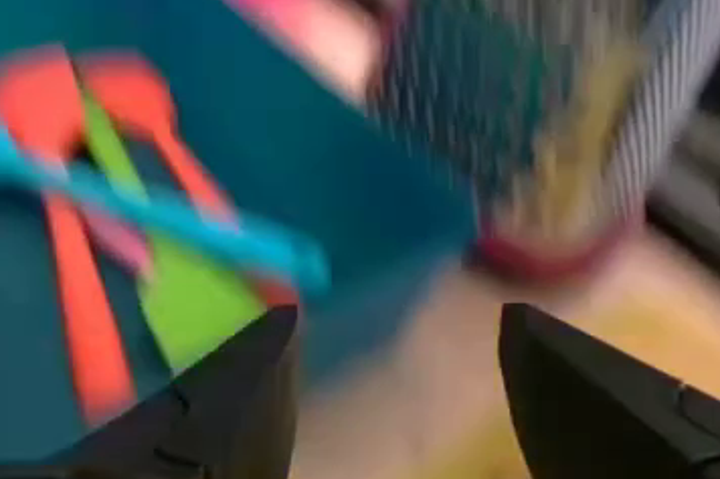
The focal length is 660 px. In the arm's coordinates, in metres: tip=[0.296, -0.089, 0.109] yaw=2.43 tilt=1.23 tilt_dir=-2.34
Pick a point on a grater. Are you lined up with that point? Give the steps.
Grater: at (575, 75)
Spot straight below the gripper: below the image
Error right in the image ≈ 0.083 m
Error up in the image ≈ 0.152 m
Image right, in the arm's axes = (cos(yaw), sin(yaw)) = (cos(2.43), sin(2.43)) = (-0.757, 0.653)
Image up, in the arm's axes = (-sin(yaw), cos(yaw)) = (-0.653, -0.757)
Move = error right × image right + error up × image up = 0.083 × (-0.757, 0.653) + 0.152 × (-0.653, -0.757) = (-0.162, -0.061) m
Goal = tip + move = (0.296, -0.089) + (-0.162, -0.061) = (0.134, -0.150) m
Length of the move = √((-0.162)² + (-0.061)²) = 0.173 m
Lined up (within 0.02 m)? 0.173 ≥ 0.02, so no
